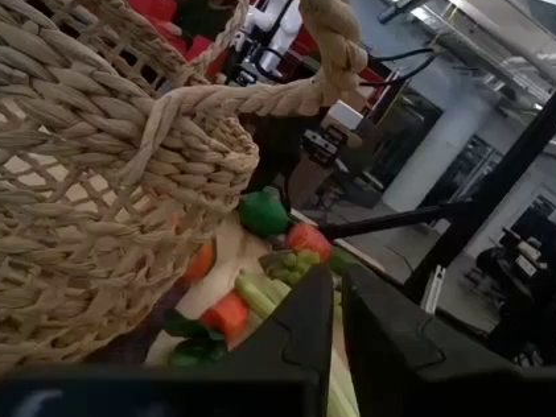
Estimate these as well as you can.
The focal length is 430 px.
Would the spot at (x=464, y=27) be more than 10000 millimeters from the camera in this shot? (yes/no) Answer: No.
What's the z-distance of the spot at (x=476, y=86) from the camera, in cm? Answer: 526.4 centimeters.
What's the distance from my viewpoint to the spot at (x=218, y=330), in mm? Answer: 380 millimeters.
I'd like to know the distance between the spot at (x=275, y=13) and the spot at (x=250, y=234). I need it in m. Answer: 2.026 meters.
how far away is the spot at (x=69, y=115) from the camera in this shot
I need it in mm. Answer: 167 millimeters.
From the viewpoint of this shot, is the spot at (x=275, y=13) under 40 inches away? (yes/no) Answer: No.
